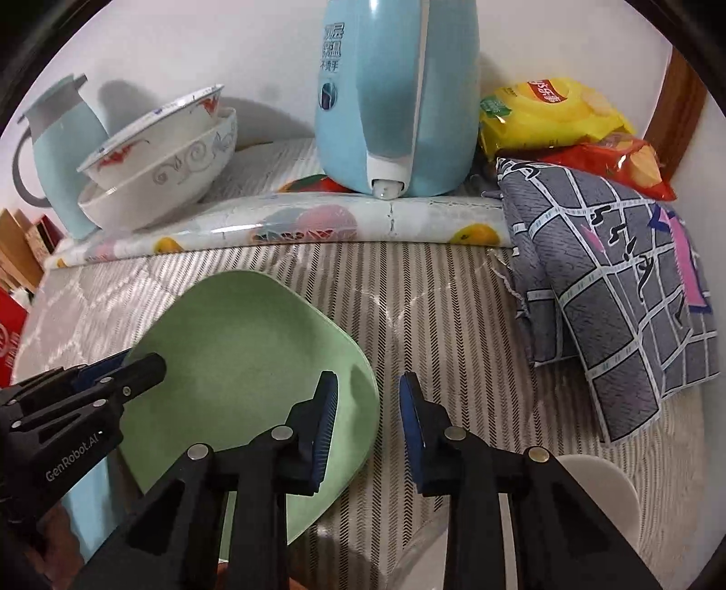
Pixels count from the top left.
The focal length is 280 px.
Question: Point to a blue electric kettle.
Answer: (395, 91)

Question: Who is nearer to the camera, the point at (397, 409) or the point at (478, 461)?
Answer: Closer: the point at (478, 461)

Question: Give an estimate of the distance between the point at (538, 258) and the point at (504, 248).
Answer: Around 2 inches.

Question: Report the depth value at the pale green plate near (245, 354).
Answer: The camera is 6 inches from the pale green plate near (245, 354).

